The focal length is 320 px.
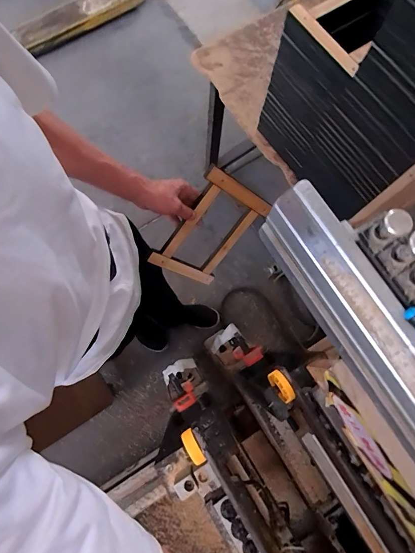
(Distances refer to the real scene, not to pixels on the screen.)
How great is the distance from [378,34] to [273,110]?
0.358 metres

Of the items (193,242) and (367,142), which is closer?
(367,142)

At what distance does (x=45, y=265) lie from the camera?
0.254m

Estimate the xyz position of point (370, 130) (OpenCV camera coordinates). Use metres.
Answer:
(0.307, -0.276, 0.613)

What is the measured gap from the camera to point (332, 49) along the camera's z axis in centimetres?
60.2

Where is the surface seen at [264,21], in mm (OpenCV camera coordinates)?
(191, -854, 1080)

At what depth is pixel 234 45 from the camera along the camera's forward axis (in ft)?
3.438

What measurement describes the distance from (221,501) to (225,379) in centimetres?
83.3

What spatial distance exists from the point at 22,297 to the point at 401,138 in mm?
628

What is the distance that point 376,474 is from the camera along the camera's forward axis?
40.2 cm

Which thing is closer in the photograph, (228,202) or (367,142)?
(367,142)

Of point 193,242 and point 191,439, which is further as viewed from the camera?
point 193,242

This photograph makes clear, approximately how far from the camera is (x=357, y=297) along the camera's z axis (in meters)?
0.247

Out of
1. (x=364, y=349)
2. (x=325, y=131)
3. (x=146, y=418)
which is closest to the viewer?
(x=364, y=349)

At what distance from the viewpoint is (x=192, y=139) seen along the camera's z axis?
189.9cm

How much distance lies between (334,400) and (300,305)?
1056 mm

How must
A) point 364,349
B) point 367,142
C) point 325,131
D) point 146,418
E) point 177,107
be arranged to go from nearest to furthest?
1. point 364,349
2. point 367,142
3. point 325,131
4. point 146,418
5. point 177,107

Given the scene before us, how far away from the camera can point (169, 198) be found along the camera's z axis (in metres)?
0.579

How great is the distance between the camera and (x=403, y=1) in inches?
17.56

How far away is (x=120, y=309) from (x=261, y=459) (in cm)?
115.7

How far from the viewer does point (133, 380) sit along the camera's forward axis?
4.692ft

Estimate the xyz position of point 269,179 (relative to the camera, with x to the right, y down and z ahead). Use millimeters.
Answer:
(336, -521, 1736)

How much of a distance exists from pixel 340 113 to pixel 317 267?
54.6cm
